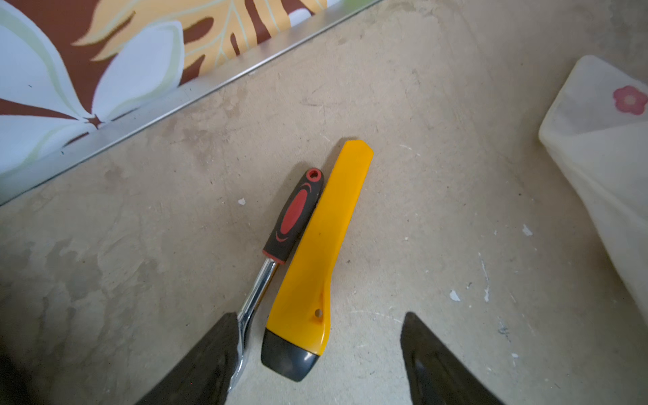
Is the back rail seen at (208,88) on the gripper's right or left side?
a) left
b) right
a)
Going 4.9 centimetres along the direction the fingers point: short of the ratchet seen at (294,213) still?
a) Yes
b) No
a)
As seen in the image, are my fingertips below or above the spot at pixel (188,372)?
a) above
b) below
a)
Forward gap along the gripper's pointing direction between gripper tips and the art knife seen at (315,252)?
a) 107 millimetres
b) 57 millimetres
b)
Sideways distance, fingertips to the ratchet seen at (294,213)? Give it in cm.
1.8 centimetres left
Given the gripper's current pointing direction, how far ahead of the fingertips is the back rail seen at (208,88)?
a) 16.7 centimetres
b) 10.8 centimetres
a)
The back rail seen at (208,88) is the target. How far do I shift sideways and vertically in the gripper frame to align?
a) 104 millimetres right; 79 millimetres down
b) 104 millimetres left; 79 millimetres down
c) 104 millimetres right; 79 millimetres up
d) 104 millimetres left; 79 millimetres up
d)
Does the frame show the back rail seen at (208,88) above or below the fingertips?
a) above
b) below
a)
